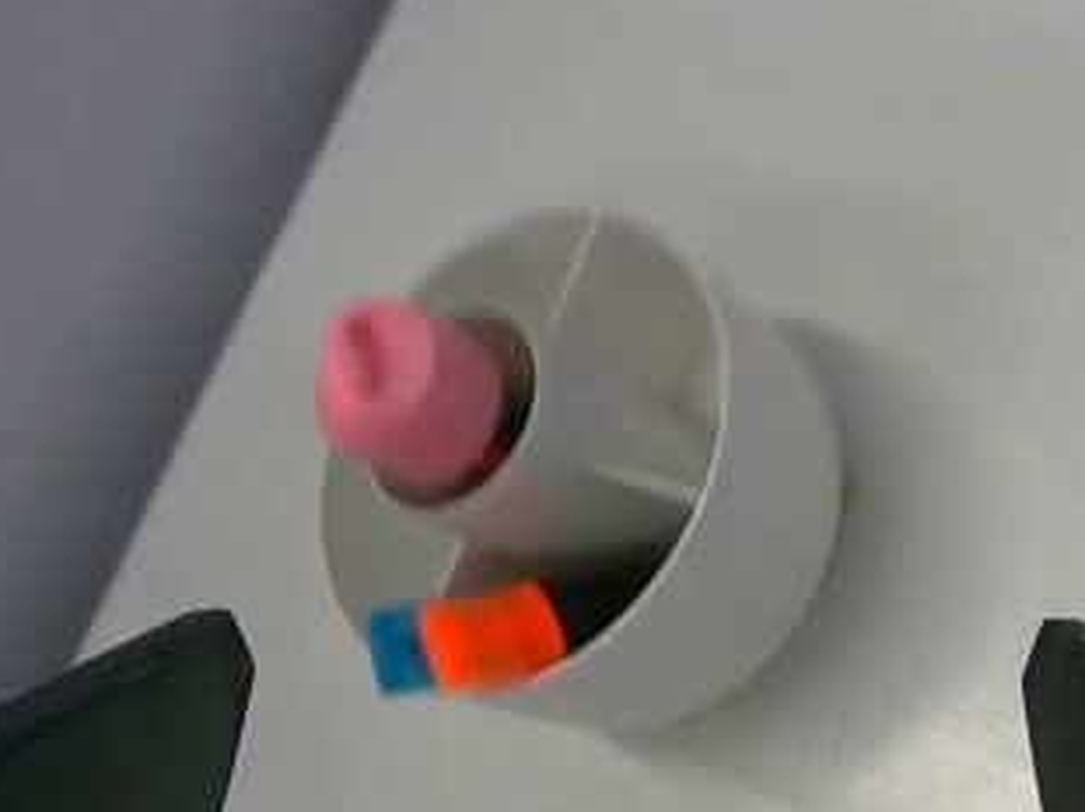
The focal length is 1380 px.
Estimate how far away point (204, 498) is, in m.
0.61
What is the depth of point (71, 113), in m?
0.61
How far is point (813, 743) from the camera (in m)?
0.41
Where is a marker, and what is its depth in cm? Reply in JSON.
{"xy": [414, 400], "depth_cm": 33.8}
